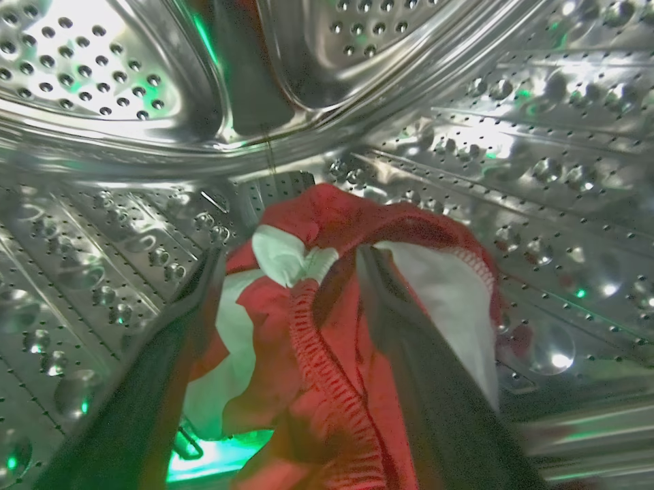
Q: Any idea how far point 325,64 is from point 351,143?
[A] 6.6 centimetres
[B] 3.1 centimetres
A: A
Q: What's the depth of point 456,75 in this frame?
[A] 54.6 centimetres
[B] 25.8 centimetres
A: B
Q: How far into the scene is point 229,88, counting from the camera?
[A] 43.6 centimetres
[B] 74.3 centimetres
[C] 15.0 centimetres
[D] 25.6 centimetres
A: D
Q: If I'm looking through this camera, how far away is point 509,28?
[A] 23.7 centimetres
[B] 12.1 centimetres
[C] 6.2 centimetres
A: A
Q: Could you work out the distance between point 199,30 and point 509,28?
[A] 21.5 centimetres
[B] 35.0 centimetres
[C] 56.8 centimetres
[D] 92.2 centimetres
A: A
